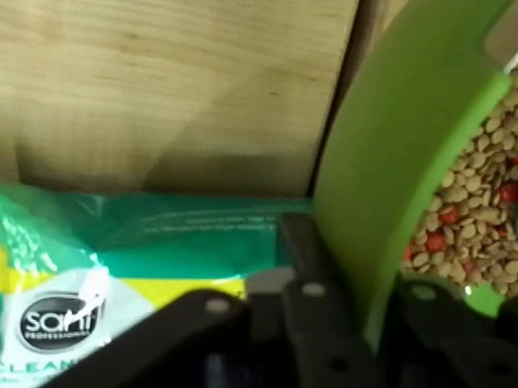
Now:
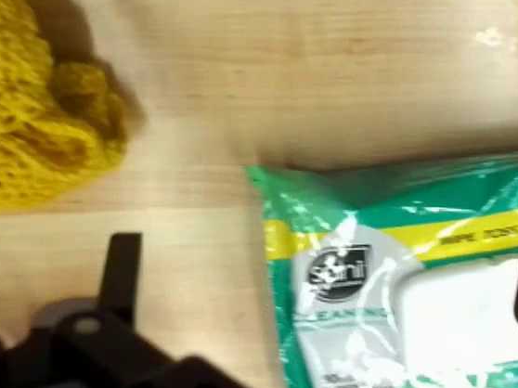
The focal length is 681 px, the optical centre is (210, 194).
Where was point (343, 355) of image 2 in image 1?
out of view
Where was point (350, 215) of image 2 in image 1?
[85, 259]
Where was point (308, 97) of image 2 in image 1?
[61, 93]
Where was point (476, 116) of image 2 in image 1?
[251, 150]
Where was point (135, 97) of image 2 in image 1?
out of view
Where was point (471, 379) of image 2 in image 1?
out of view
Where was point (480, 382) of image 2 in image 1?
out of view
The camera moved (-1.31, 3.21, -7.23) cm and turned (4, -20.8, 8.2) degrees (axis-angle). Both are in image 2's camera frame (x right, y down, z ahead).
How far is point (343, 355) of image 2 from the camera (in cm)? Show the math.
Same point in image 1: out of view, so can't triangulate
Estimated depth ≈ 37.1 cm
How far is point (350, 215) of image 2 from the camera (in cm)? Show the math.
Same point in image 1: (85, 259)
Lens distortion: small
With the camera's turn undone = (85, 259) rotated by (-4, 20.8, -8.2) degrees = (349, 307)
Disparity in y = 307 − 215 = 92 px
Pixels from centre = 307 − 194 = 113 px
Depth = (focal length × move down − pixels from centre × move ahead) / disparity = (681 × 3.21 − 113 × (-7.23)) / 92 = (2186.01 − (-816.99)) / 92 = 3003 / 92 = 32.6 cm
